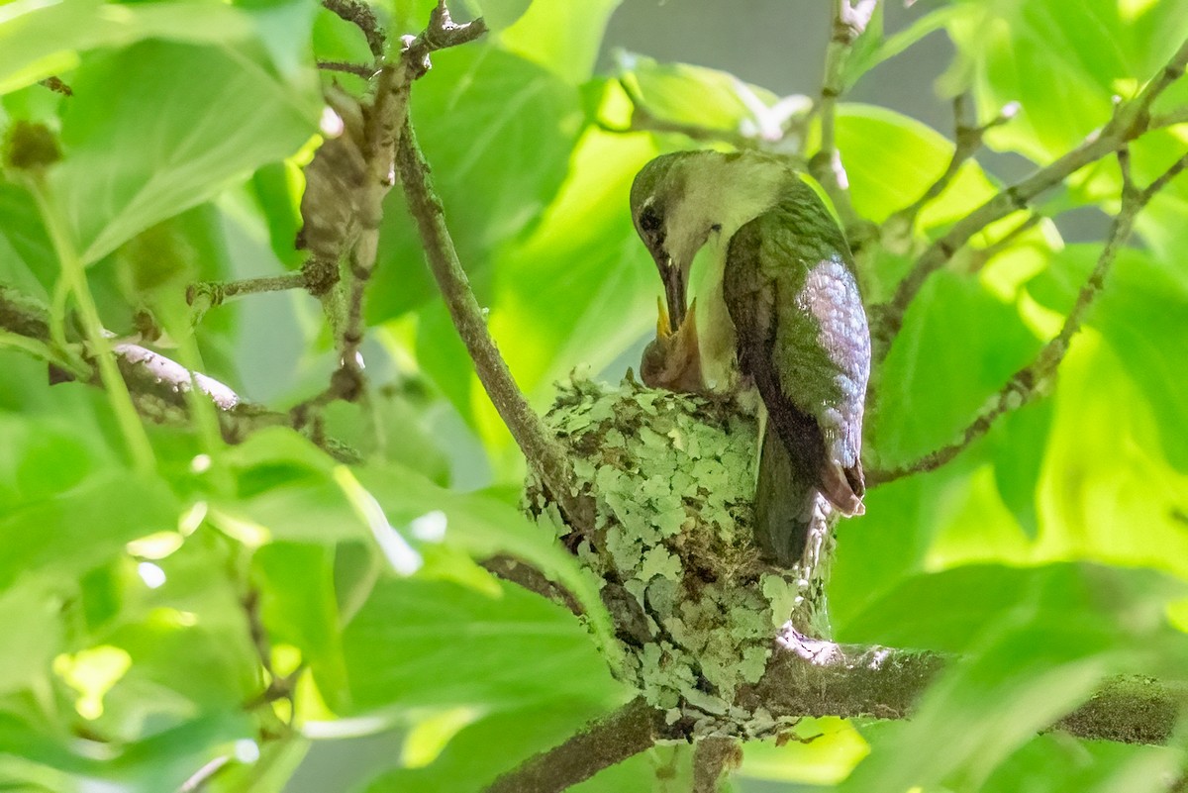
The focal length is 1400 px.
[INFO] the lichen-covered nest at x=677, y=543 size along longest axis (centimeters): 5.4
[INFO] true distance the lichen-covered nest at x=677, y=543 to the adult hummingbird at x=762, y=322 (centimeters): 3.7
